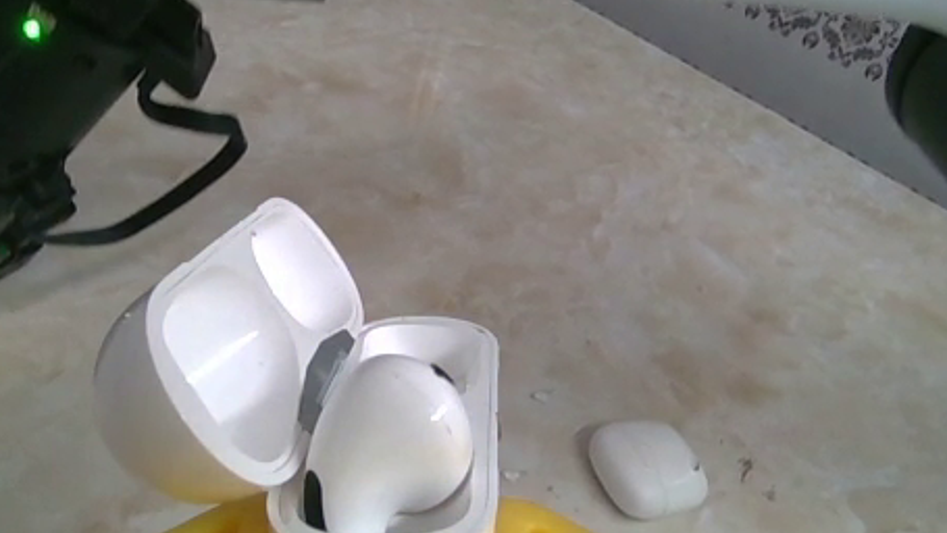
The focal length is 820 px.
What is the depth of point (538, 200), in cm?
52.3
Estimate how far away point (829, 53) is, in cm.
72.1
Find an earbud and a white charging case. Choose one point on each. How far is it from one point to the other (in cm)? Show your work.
Earbud: pixel (392, 444), depth ~ 7.2 cm
White charging case: pixel (202, 379), depth ~ 7.5 cm
Gap across the image ~ 1.8 cm
Depth gap = 7.5 - 7.2 = 0.3 cm
Distance = sqrt(gap across the image**2 + depth gap**2) = sqrt(1.8**2 + 0.3**2) = 1.8 cm
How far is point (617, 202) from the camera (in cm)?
53.9
